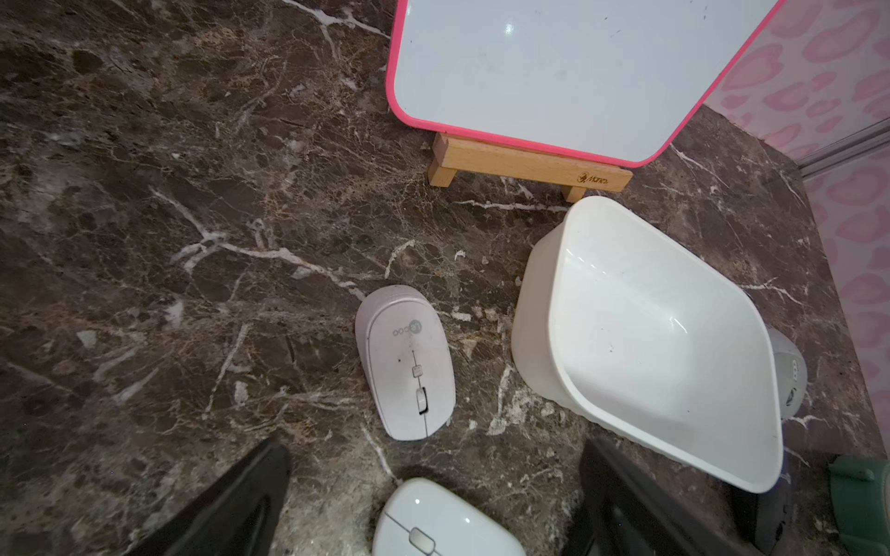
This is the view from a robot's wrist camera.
1. Guess how far the white mouse @ (400, 332) is from the lens. Give it in centimetres. Return JSON.
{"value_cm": 20}
2. Guess how far the wooden stand @ (459, 153) is from the lens. Give it in centimetres. Return JSON.
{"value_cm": 23}
3. Would a ruler show the white mouse @ (400, 332) as wider than 9 cm? Return JSON.
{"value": false}
